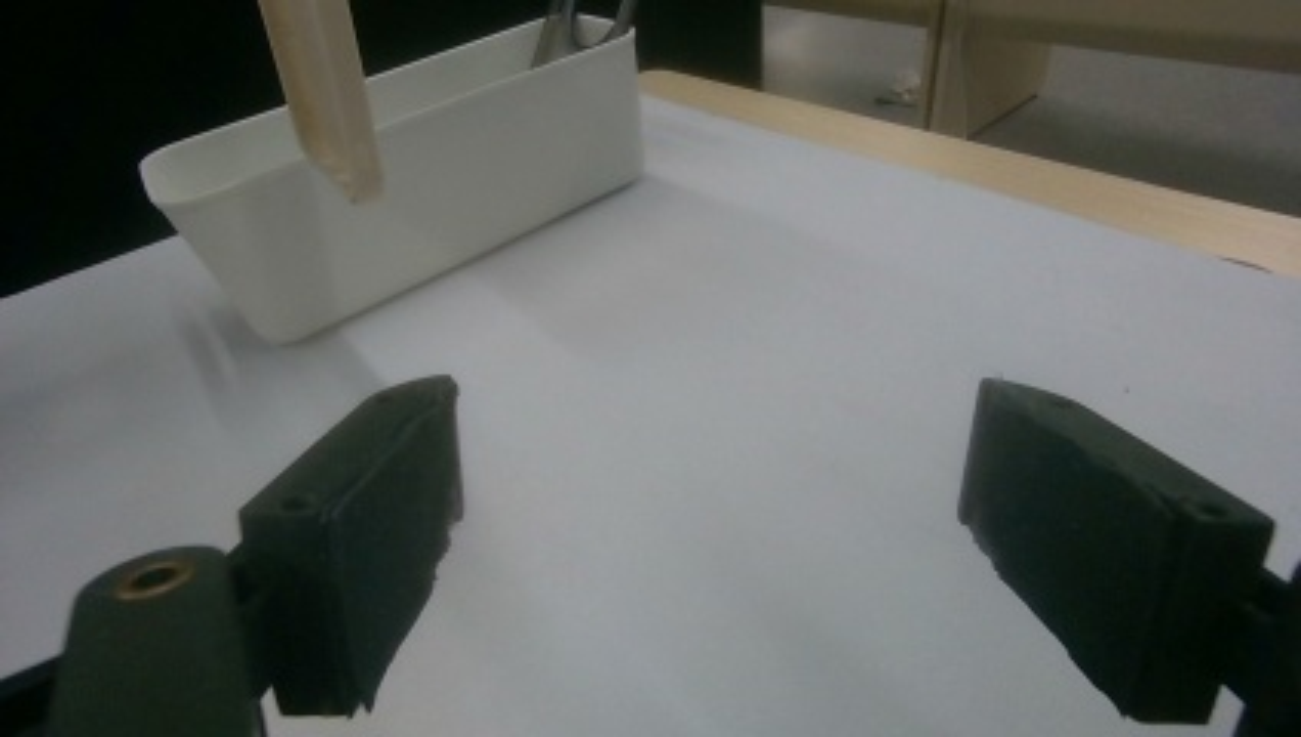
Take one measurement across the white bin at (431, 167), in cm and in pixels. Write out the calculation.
Real size ≈ 26.0 cm
Opposite edges: (199, 254), (640, 102)
Size in pixels = √((640 − 199)² + (254 − 102)²) = 466 px
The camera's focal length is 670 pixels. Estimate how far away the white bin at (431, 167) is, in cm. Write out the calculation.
Distance from the camera = focal length × real size ÷ size in pixels = 670 × 26.0 ÷ 466 = 37.4 cm
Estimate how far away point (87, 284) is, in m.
0.459
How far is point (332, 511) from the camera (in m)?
0.064
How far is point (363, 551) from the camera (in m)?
0.069
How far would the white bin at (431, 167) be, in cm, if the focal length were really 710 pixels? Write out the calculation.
Distance from the camera = focal length × real size ÷ size in pixels = 710 × 26.0 ÷ 466 = 39.6 cm
